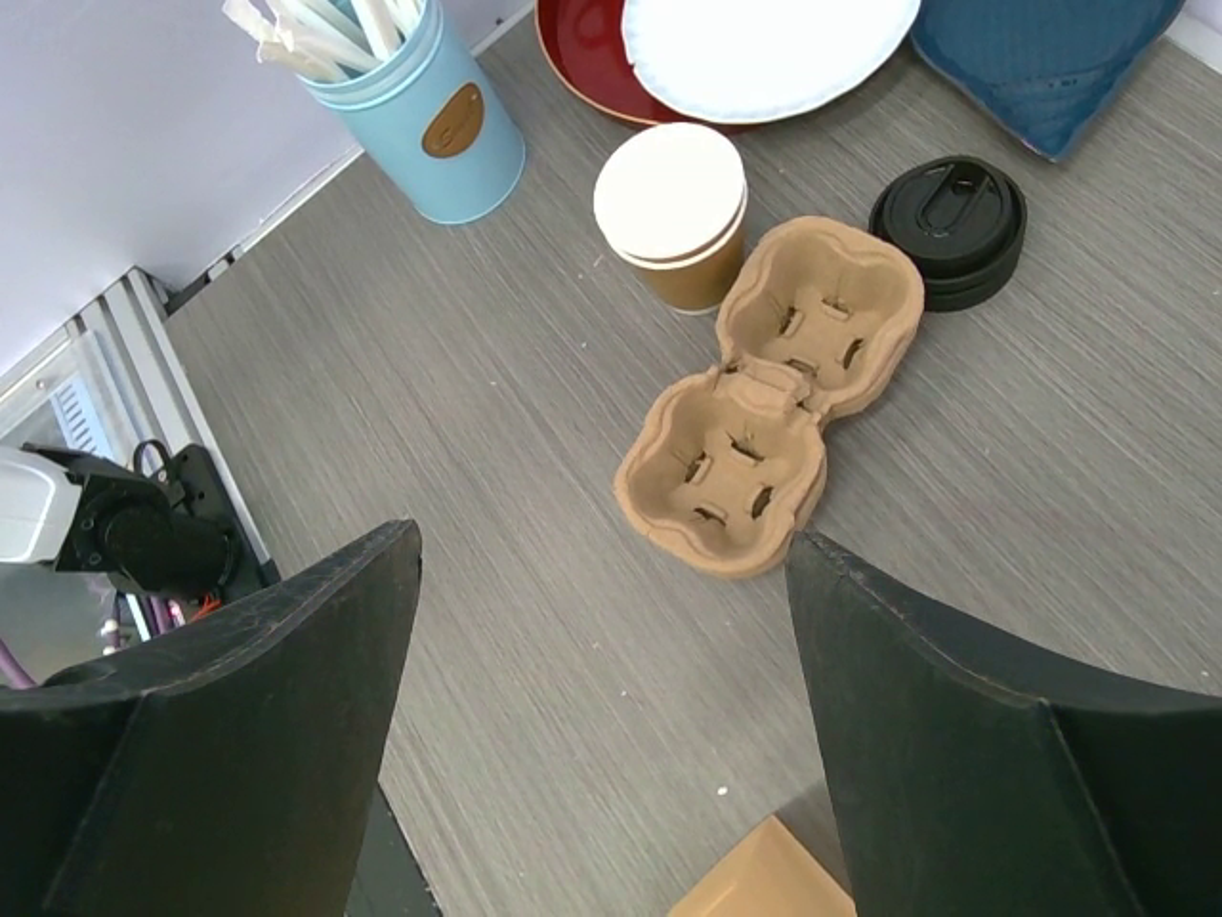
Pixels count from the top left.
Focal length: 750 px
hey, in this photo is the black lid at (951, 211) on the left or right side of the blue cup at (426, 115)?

right

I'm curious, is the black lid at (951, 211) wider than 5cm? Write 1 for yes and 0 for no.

1

